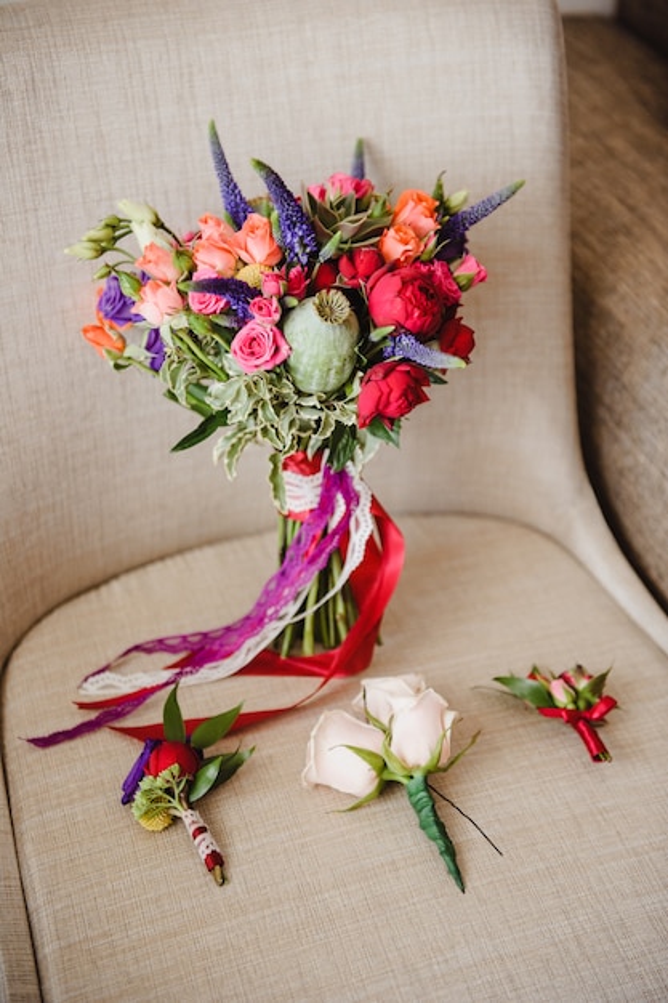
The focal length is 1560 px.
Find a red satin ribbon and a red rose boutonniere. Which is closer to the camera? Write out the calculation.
Red satin ribbon: at (324, 664), depth ≈ 104.2 cm
Red rose boutonniere: at (183, 777), depth ≈ 93.8 cm
Comparison: 93.8 < 104.2
Answer: red rose boutonniere
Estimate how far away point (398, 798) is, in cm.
95.7
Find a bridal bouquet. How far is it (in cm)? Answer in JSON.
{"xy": [290, 383], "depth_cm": 91.3}
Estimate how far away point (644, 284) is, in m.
1.112
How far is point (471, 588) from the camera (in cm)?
110.8
